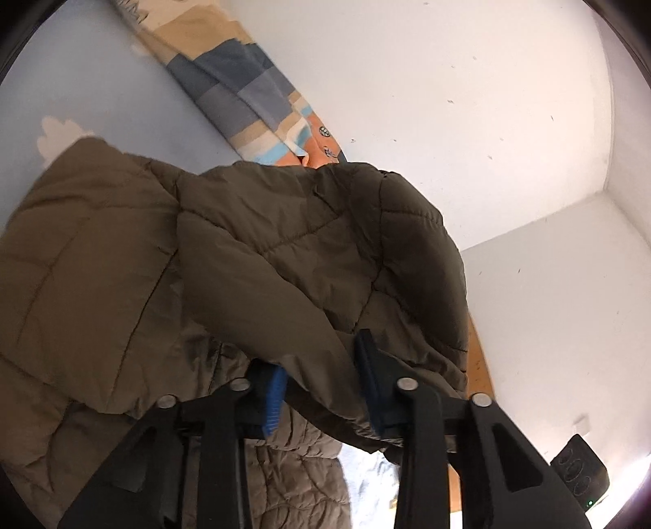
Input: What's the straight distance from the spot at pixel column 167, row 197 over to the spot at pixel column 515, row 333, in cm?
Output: 147.5 centimetres.
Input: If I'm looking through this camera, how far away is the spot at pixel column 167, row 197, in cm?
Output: 16.9 centimetres.
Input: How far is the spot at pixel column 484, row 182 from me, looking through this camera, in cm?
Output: 101.8 centimetres.
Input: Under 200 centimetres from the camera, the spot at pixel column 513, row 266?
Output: Yes.
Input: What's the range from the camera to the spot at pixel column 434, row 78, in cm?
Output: 67.4 centimetres.
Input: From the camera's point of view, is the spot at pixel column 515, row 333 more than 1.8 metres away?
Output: No.
